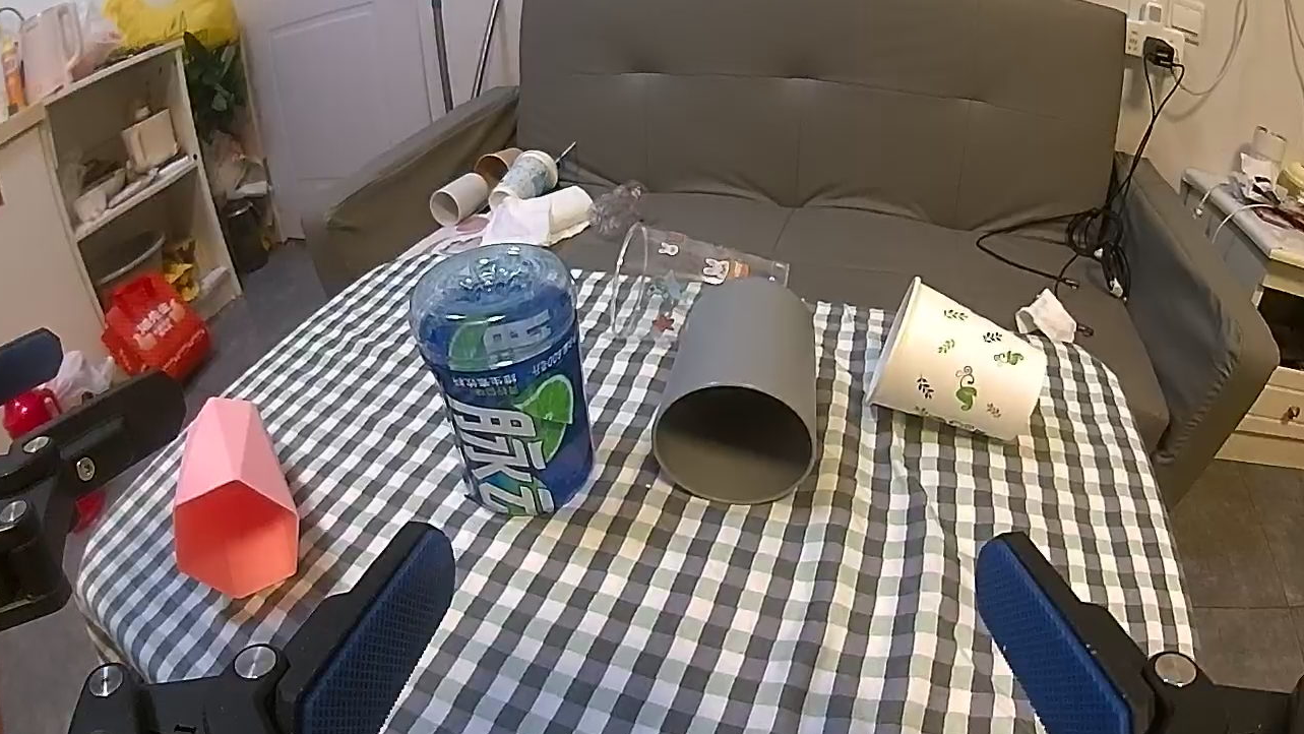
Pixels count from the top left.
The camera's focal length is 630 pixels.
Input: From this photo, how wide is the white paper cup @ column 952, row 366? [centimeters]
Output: Maybe 5.5 centimeters.
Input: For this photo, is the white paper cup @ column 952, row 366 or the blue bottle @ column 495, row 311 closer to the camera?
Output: The blue bottle, by the look of it.
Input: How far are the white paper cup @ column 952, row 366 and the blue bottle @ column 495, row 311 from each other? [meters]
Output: Straight line: 0.209 meters.
